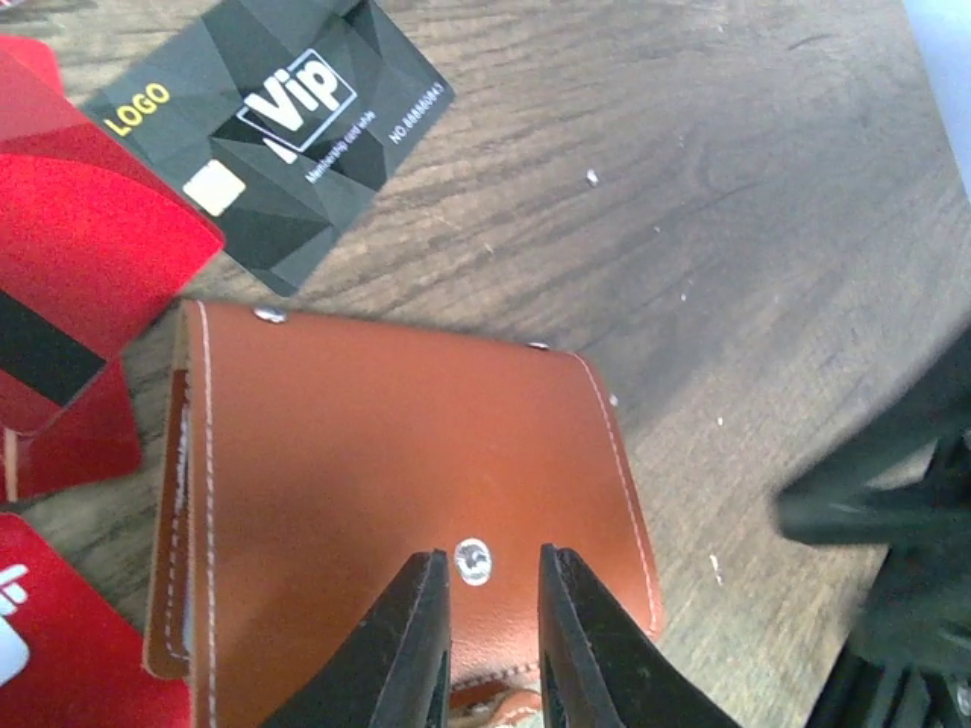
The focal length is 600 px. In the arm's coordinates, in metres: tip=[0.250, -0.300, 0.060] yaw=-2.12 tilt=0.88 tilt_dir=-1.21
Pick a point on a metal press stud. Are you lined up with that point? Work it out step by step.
Metal press stud: at (474, 560)
Going straight down, the gripper lands at: (362, 561)
Offset right in the picture ≈ 0.013 m
Offset up in the picture ≈ 0.001 m
Picture right, in the arm's axes = (cos(yaw), sin(yaw)) = (cos(-2.12), sin(-2.12)) = (-0.522, -0.853)
Picture up, in the arm's axes = (-sin(yaw), cos(yaw)) = (0.853, -0.522)
Move = offset right × picture right + offset up × picture up = 0.013 × (-0.522, -0.853) + 0.001 × (0.853, -0.522) = (-0.006, -0.012) m
Target = tip + move = (0.250, -0.300) + (-0.006, -0.012) = (0.244, -0.312) m
Length of the move = √((-0.006)² + (-0.012)²) = 0.013 m
Lined up (within 0.02 m)? 0.013 < 0.02, so yes
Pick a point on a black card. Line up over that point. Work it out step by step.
Black card: at (278, 112)
Going straight down, the gripper lands at: (362, 561)
Offset right in the picture ≈ -0.027 m
Offset up in the picture ≈ 0.104 m
Picture right, in the arm's axes = (cos(yaw), sin(yaw)) = (cos(-2.12), sin(-2.12)) = (-0.522, -0.853)
Picture up, in the arm's axes = (-sin(yaw), cos(yaw)) = (0.853, -0.522)
Move = offset right × picture right + offset up × picture up = -0.027 × (-0.522, -0.853) + 0.104 × (0.853, -0.522) = (0.103, -0.031) m
Target = tip + move = (0.250, -0.300) + (0.103, -0.031) = (0.353, -0.331) m
Length of the move = √(0.103² + (-0.031)²) = 0.108 m
Already lined up (within 0.02 m)? 0.108 ≥ 0.02, so no
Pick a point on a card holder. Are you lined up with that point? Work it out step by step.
Card holder: at (339, 446)
Going straight down, the gripper lands at: (362, 561)
Offset right in the picture ≈ -0.014 m
Offset up in the picture ≈ 0.024 m
Picture right, in the arm's axes = (cos(yaw), sin(yaw)) = (cos(-2.12), sin(-2.12)) = (-0.522, -0.853)
Picture up, in the arm's axes = (-sin(yaw), cos(yaw)) = (0.853, -0.522)
Move = offset right × picture right + offset up × picture up = -0.014 × (-0.522, -0.853) + 0.024 × (0.853, -0.522) = (0.028, -0.001) m
Target = tip + move = (0.250, -0.300) + (0.028, -0.001) = (0.278, -0.301) m
Length of the move = √(0.028² + (-0.001)²) = 0.028 m
Lined up (within 0.02 m)? 0.028 ≥ 0.02, so no
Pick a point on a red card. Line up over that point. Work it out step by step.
Red card: at (102, 243)
Going straight down, the gripper lands at: (362, 561)
Offset right in the picture ≈ -0.057 m
Offset up in the picture ≈ 0.063 m
Picture right, in the arm's axes = (cos(yaw), sin(yaw)) = (cos(-2.12), sin(-2.12)) = (-0.522, -0.853)
Picture up, in the arm's axes = (-sin(yaw), cos(yaw)) = (0.853, -0.522)
Move = offset right × picture right + offset up × picture up = -0.057 × (-0.522, -0.853) + 0.063 × (0.853, -0.522) = (0.083, 0.016) m
Target = tip + move = (0.250, -0.300) + (0.083, 0.016) = (0.333, -0.284) m
Length of the move = √(0.083² + 0.016²) = 0.085 m
Already lined up (within 0.02 m)? 0.085 ≥ 0.02, so no
